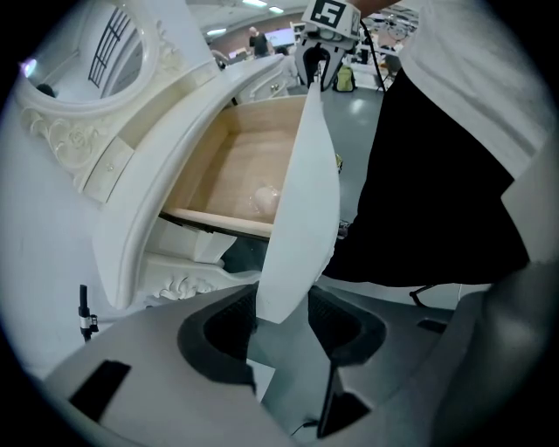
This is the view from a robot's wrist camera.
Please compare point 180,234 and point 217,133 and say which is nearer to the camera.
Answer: Point 180,234.
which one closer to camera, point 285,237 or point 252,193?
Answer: Point 285,237.
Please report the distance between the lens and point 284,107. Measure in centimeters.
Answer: 25.3 centimeters.
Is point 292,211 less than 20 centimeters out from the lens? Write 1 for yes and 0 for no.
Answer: 1
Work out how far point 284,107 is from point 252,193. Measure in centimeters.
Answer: 22.1 centimeters.
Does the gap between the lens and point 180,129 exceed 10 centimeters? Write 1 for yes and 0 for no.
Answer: 1
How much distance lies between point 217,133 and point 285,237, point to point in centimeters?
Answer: 36.4 centimeters.
